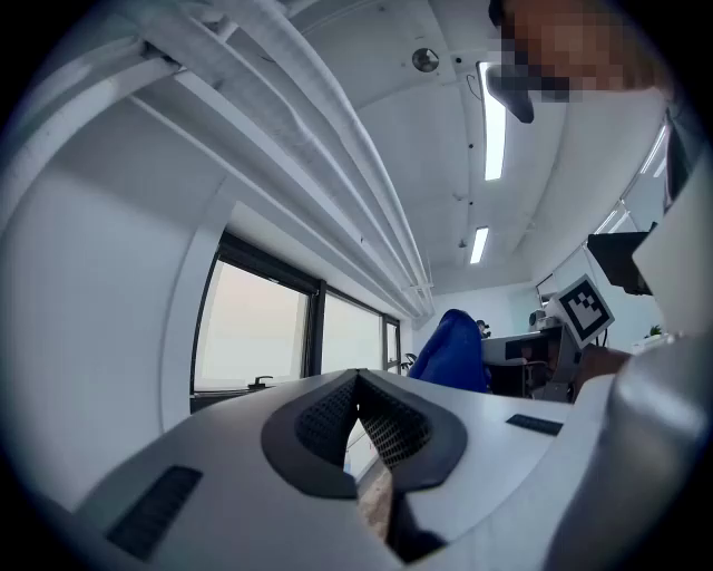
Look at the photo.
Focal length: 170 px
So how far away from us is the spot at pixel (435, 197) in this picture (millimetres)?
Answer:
2237
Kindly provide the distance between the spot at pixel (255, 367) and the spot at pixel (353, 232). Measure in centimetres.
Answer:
115.0
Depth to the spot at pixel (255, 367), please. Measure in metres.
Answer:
0.908
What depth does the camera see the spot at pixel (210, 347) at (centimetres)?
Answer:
70.0
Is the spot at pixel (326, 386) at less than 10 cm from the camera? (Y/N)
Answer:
Y
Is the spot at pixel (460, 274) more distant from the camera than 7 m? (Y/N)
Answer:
N
